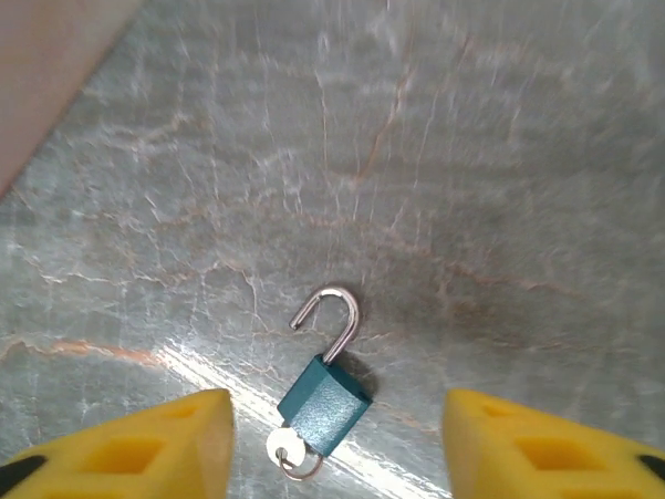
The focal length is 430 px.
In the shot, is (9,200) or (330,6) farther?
(9,200)

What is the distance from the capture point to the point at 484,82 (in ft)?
0.46

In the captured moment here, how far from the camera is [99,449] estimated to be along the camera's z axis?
70 millimetres

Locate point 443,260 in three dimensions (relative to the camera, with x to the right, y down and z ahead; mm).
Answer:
(36, 4, 142)

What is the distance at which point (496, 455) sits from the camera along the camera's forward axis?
6.4 cm

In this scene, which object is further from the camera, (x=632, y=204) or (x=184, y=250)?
(x=184, y=250)

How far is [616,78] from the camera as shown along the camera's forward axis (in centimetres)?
12.9

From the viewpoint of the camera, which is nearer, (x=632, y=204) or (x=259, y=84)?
(x=632, y=204)

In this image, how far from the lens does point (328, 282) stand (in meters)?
0.15

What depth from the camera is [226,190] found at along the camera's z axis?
0.16m

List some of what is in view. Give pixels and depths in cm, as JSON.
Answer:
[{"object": "pale silvery key", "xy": [288, 450], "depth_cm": 15.4}, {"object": "tin", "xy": [44, 73], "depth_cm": 18.1}, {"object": "padlock", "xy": [323, 403], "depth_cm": 14.2}]

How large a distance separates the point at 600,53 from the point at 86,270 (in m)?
0.20

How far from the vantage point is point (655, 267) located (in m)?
0.13

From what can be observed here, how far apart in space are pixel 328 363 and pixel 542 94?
0.11 metres

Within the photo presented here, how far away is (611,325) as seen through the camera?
12.9 cm

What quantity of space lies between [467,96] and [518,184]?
33mm

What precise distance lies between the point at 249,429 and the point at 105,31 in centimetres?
17.1

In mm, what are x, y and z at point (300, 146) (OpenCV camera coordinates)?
(-12, -37, 156)
